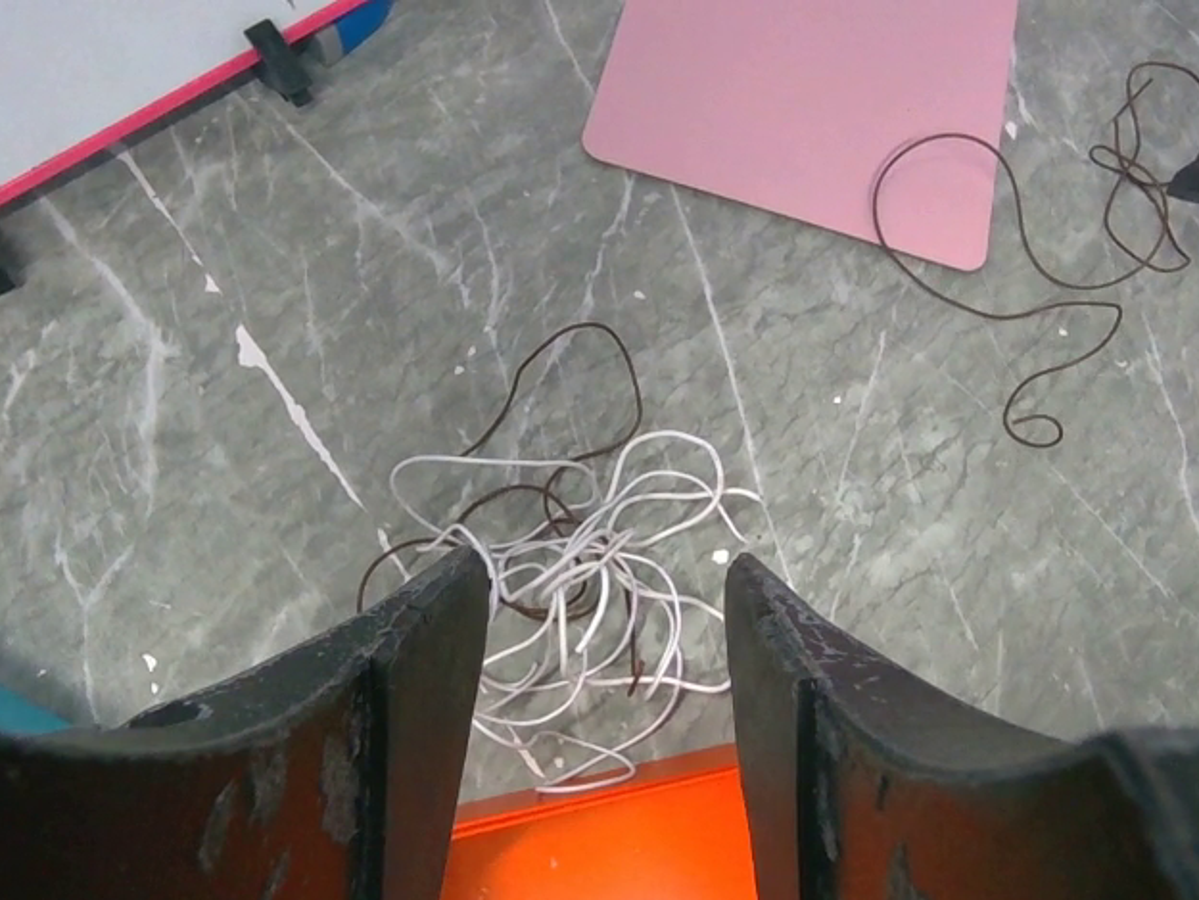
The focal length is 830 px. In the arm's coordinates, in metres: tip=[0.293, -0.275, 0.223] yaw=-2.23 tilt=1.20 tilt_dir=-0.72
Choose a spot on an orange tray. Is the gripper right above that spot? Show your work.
Orange tray: pixel (626, 852)
Going straight down, the gripper lands at: (549, 655)
Error right in the image ~ 0.034 m
Error up in the image ~ -0.078 m
Image right, in the arm's axes = (cos(yaw), sin(yaw)) = (cos(-2.23), sin(-2.23)) = (-0.612, -0.790)
Image up, in the arm's axes = (-sin(yaw), cos(yaw)) = (0.790, -0.612)
Move = error right * image right + error up * image up = 0.034 * (-0.612, -0.790) + (-0.078) * (0.790, -0.612) = (-0.082, 0.021) m
New position = tip + move = (0.293, -0.275) + (-0.082, 0.021) = (0.211, -0.254) m
Length of the move = sqrt((-0.082)**2 + 0.021**2) = 0.085 m
Lined up (within 0.02 m)? 0.085 >= 0.02, so no
